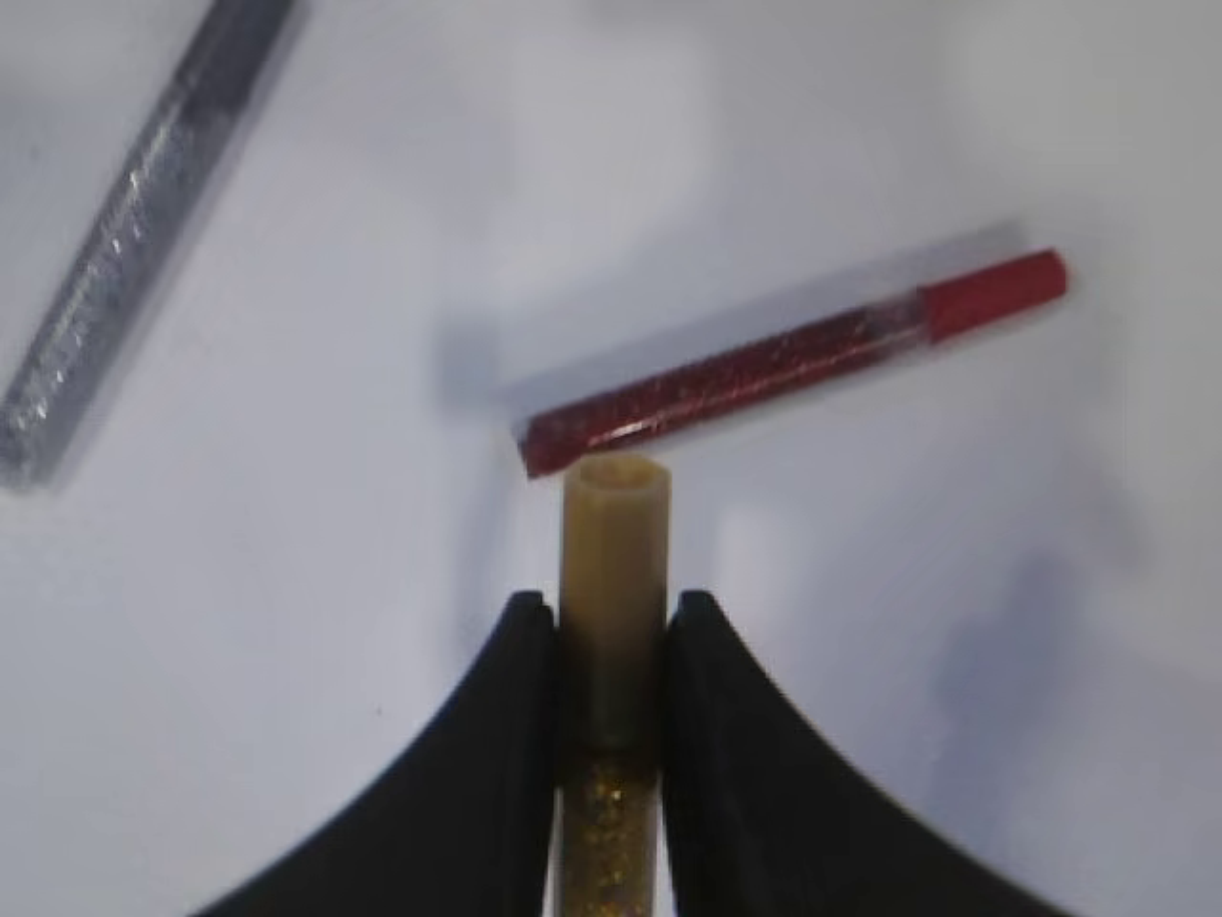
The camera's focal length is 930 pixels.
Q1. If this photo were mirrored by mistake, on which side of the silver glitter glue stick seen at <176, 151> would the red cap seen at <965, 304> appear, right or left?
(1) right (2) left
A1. 2

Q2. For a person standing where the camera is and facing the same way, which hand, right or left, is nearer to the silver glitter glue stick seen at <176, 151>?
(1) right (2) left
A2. 2

